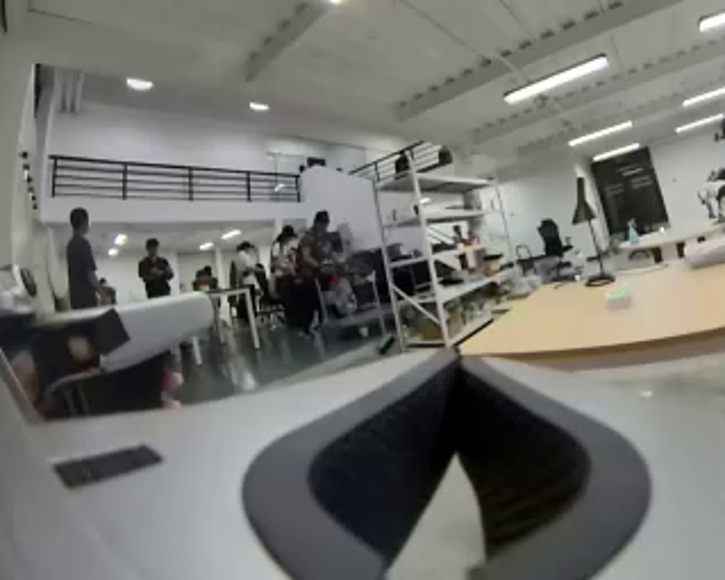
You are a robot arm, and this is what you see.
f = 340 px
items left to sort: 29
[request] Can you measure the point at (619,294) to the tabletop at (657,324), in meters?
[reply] 0.24 m
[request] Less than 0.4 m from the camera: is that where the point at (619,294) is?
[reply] no
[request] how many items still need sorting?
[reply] 29 items
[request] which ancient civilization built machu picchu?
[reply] the inca
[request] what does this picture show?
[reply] a wide view of a bright, white-walled workshop or office with tables, a shelving unit and several people standing around in the background.
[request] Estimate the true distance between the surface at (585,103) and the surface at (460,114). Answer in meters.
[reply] 1.95 m
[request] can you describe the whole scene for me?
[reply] it's a big indoor space with white walls, strip lights on the ceiling and an upper level behind a black railing. several people are standing on the left side, and a white shelving unit full of odds and ends is near the middle. on the right there's a light wooden table with a dark lamp, and dark gripper fingers fill the bottom of the view.
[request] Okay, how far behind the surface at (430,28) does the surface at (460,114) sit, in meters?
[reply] 2.02 m
